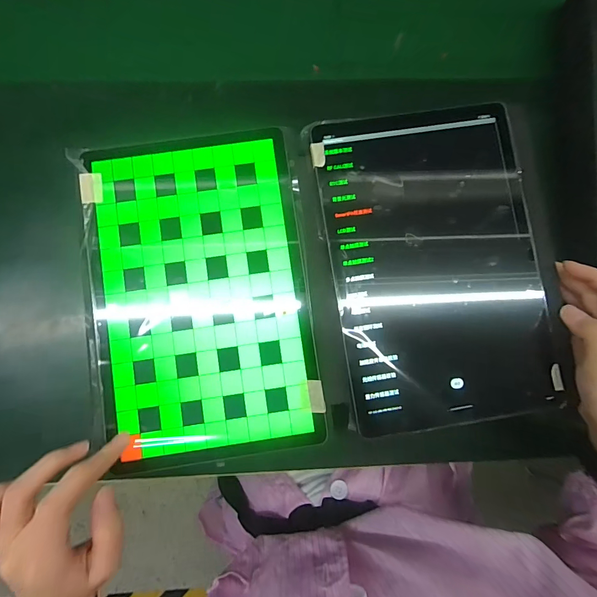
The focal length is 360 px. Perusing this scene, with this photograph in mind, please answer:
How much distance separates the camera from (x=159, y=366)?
277 mm

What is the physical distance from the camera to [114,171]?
0.946 ft

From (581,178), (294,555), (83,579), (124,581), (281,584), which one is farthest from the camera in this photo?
(124,581)

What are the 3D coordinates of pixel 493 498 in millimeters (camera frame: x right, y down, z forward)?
(549, 564, 1006)

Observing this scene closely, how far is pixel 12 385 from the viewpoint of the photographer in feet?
1.119

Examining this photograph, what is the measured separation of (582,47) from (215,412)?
0.480m

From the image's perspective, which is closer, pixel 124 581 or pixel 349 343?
pixel 349 343

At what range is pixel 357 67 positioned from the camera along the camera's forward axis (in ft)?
1.260

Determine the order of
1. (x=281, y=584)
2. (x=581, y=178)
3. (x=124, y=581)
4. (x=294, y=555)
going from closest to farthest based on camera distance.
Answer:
(x=281, y=584) → (x=294, y=555) → (x=581, y=178) → (x=124, y=581)

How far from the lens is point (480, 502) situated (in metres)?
1.033

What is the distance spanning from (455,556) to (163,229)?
0.339 metres

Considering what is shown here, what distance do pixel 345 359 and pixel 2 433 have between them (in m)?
0.322

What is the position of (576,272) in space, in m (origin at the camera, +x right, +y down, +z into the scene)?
(0.220, -0.020, 0.283)

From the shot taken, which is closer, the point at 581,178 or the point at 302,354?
the point at 302,354

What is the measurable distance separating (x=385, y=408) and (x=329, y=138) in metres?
0.223

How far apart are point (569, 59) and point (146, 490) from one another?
1.228 metres

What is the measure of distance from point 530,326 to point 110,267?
0.342 m

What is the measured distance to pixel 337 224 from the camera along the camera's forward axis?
29.0cm

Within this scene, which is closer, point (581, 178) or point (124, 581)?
point (581, 178)

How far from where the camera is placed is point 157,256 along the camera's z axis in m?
0.283

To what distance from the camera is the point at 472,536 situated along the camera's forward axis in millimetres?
272

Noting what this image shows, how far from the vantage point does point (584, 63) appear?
34.2cm

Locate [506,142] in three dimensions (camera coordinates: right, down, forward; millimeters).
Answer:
(173, -130, 296)
